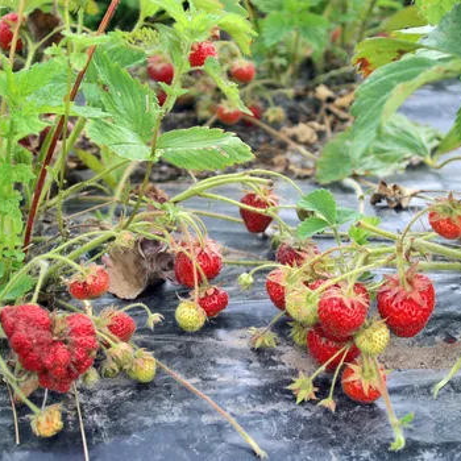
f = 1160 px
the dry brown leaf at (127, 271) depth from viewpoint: 76.8 cm.
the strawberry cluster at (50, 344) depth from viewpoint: 58.1 cm.
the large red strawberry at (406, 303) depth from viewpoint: 61.0 cm.
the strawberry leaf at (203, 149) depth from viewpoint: 67.7 cm.
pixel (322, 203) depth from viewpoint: 67.4 cm.
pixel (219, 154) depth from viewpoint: 68.0 cm.
